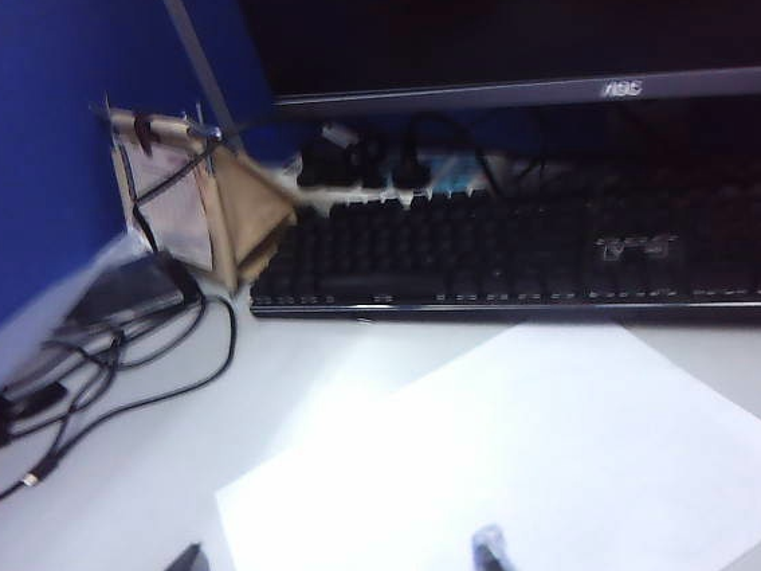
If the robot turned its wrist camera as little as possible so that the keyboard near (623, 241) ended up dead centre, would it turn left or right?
right
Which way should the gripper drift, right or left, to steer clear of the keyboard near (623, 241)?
left
